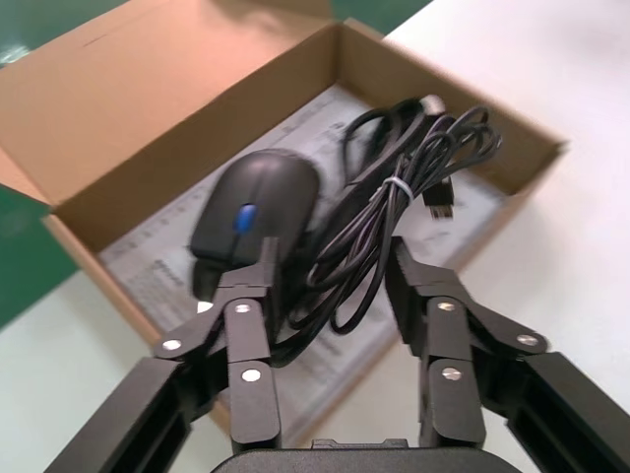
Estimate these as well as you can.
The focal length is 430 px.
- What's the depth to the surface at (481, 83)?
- 35.8 cm
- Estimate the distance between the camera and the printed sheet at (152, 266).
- 27.5 cm
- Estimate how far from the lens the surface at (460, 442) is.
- 7.8 cm
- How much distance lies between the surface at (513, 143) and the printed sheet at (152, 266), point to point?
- 24.2 cm
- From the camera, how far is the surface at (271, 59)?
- 29.8 cm
